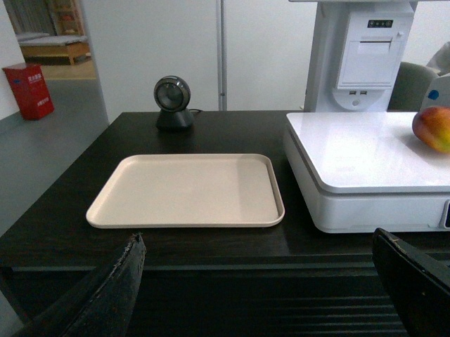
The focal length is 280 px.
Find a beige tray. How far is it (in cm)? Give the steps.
Pixel: (153, 191)
Edge pixels: (100, 191), (278, 190)
Apparent span = sqrt((278 - 100)^2 + (191 - 190)^2) = 178 px
Actual span: about 30.0 cm
Depth = focal length * actual span / apparent span = 280 * 30.0 / 178 = 47.2 cm
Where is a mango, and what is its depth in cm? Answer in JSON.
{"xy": [432, 121], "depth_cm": 41.7}
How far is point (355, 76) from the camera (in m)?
0.588
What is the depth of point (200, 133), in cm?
71.7
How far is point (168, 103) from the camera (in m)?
0.714
